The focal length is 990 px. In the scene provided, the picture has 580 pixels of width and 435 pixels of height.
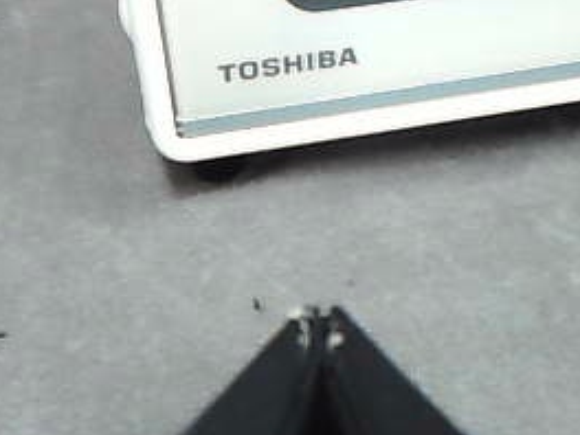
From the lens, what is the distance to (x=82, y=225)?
316 mm

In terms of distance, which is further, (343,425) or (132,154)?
(132,154)

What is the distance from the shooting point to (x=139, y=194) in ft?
1.068

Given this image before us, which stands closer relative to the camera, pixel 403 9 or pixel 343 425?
pixel 343 425

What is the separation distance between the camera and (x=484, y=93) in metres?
0.299

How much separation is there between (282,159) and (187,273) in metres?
0.059

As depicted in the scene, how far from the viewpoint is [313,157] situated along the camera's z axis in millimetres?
335

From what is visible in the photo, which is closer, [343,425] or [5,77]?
[343,425]

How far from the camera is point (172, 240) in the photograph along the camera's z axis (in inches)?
12.10

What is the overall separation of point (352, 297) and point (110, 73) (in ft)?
0.505

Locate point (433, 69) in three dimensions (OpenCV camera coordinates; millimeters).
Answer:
(43, -44, 295)

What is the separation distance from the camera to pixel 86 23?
41.5cm

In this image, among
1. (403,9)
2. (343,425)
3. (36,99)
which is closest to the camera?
(343,425)

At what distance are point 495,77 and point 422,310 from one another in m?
0.076

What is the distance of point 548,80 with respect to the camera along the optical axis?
0.301m

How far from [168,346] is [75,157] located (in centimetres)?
9.7

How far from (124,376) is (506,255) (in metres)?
0.114

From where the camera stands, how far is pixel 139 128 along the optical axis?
0.354m

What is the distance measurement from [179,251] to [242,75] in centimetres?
5.8

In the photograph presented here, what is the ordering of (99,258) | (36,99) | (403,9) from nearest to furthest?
(403,9)
(99,258)
(36,99)

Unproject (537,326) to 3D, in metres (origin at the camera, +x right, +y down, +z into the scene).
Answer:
(0.067, 0.029, 0.272)

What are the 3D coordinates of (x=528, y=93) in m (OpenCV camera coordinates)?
(0.073, -0.038, 0.302)

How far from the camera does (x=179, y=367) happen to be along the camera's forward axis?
0.269m
